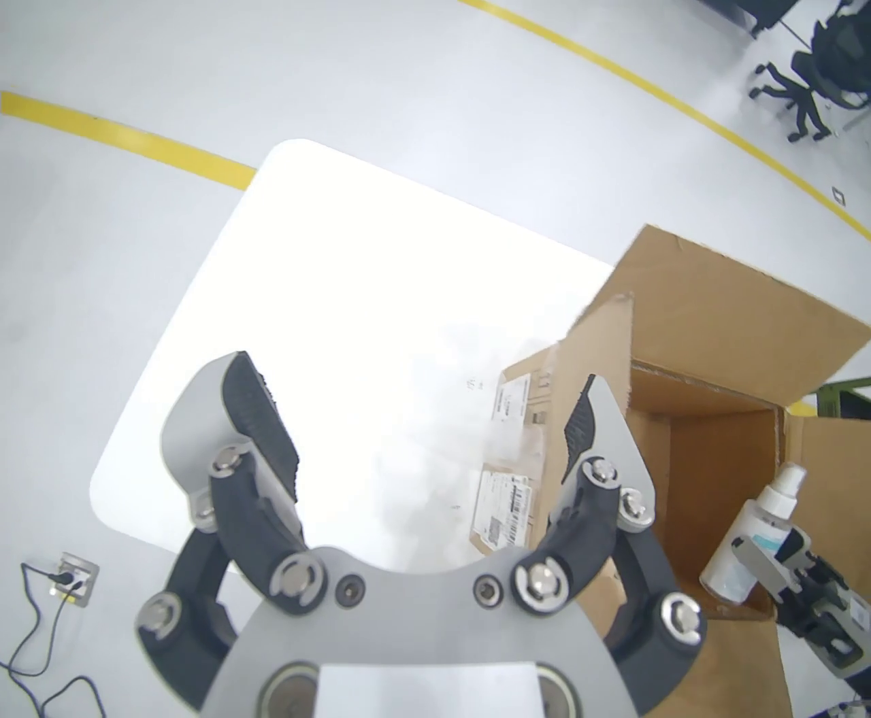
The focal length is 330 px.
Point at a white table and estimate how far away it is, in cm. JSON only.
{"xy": [326, 327], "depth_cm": 44.5}
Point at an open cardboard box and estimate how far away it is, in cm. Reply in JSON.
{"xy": [708, 319], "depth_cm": 28.8}
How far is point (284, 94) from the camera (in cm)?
120.3
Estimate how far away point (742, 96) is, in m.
1.81
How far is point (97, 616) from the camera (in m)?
0.77
